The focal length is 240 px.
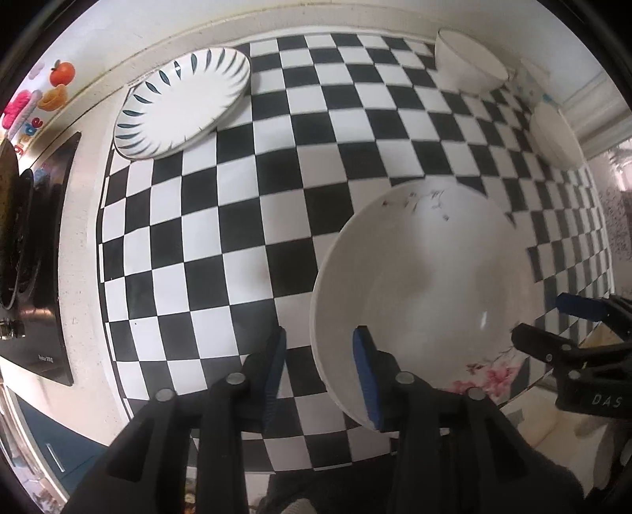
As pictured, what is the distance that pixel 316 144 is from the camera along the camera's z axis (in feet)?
0.72

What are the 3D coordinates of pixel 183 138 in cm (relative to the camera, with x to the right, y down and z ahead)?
(-15.2, -15.0, 21.5)

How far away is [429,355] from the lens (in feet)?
0.59

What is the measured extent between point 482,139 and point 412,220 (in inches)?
8.21

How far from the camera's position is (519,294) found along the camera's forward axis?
0.17 meters

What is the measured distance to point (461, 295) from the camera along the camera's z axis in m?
0.19

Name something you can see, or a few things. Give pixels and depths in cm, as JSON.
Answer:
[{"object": "checkered mat", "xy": [221, 221], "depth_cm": 21.0}]

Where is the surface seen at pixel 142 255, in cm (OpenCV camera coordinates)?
(-18.0, -1.4, 20.4)

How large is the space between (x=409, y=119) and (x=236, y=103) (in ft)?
0.65

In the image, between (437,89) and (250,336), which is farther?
(437,89)

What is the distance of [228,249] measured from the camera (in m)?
0.21

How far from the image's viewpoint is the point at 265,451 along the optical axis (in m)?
0.19

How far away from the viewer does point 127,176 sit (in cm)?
21.1

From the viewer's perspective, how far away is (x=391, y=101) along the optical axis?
0.23 metres

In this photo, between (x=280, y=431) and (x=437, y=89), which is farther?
(x=437, y=89)

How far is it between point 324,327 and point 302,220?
0.10 m

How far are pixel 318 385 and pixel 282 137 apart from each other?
24.4 cm
